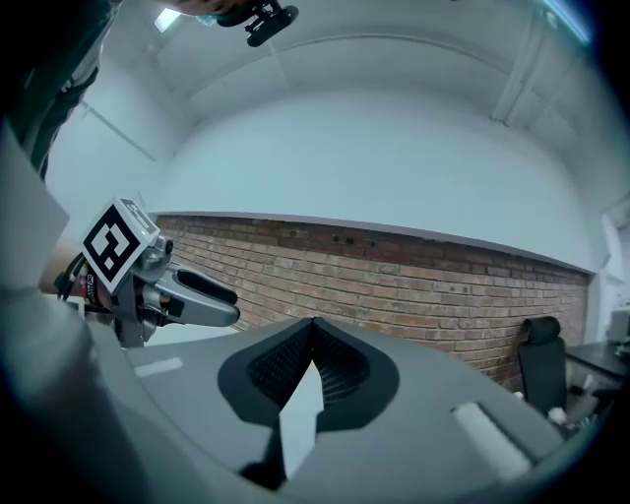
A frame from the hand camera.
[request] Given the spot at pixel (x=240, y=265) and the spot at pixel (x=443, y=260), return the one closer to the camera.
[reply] The spot at pixel (x=443, y=260) is closest.
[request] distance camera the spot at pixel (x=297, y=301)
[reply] I'd say 73.4 centimetres.
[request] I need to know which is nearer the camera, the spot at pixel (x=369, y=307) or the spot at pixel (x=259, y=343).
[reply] I'd say the spot at pixel (x=259, y=343).
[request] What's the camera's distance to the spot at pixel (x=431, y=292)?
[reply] It's roughly 59.6 centimetres from the lens.
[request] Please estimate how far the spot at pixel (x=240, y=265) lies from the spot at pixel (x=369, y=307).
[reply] That's roughly 76.9 centimetres.
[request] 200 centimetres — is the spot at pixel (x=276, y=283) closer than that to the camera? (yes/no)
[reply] yes
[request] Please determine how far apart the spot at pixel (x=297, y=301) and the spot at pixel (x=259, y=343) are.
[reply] That's roughly 70.6 centimetres.
